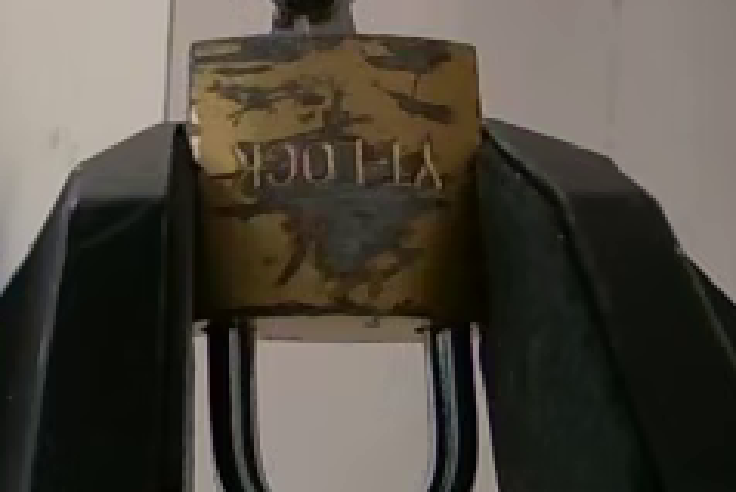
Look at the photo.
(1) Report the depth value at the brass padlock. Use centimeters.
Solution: 9.2 cm, roughly.
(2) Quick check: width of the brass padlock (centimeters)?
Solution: My estimate is 2.0 cm.
